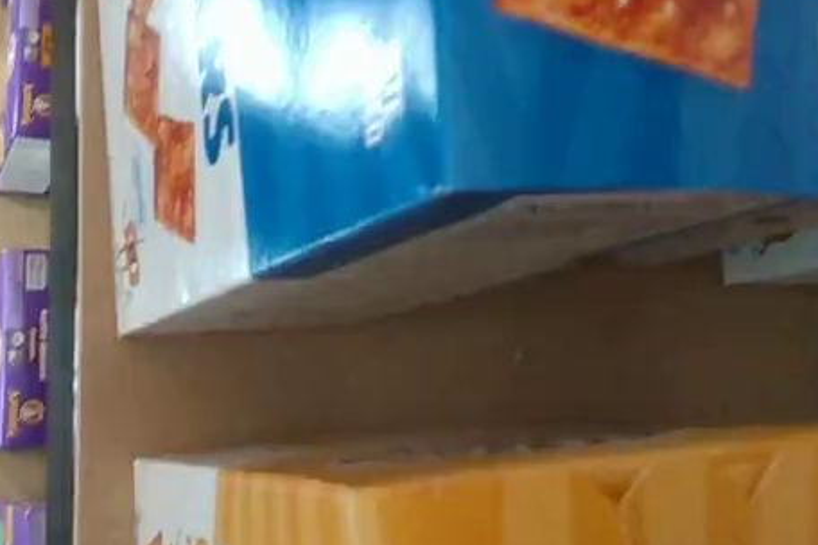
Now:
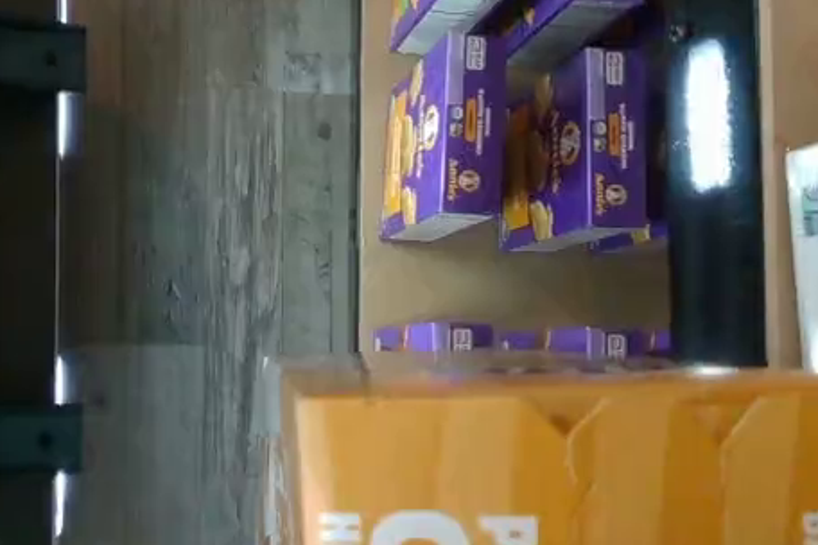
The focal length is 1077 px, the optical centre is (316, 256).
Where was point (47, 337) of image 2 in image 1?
out of view
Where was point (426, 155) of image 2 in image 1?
[9, 85]
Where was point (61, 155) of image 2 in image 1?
out of view
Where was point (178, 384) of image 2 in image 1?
out of view
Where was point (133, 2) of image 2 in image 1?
out of view
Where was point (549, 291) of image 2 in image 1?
hidden
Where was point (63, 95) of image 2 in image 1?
out of view
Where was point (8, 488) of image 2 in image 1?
out of view
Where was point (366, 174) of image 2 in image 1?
out of view
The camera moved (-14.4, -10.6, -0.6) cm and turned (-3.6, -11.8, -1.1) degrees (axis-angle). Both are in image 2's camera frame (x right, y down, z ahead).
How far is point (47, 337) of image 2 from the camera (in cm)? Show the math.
Same point in image 1: out of view, so can't triangulate
Depth by eye ≈ 69.1 cm
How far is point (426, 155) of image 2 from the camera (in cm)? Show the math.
Same point in image 1: (9, 85)
Lens distortion: small
Without the rotation = (9, 85) rotated by (3.6, 11.8, 1.1) degrees = (240, 18)
Disparity in x = 240 - 426 = -186 px
Pixels from centre = 240 - 316 = -76 px
Depth = (focal length · move right - pixels from centre · move ahead) / disparity = (1077 · (-14.4) - (-76) · (-0.6)) / (-186) = (-15508.8 - 45.6) / (-186) = -15554.4 / (-186) = 83.6 cm
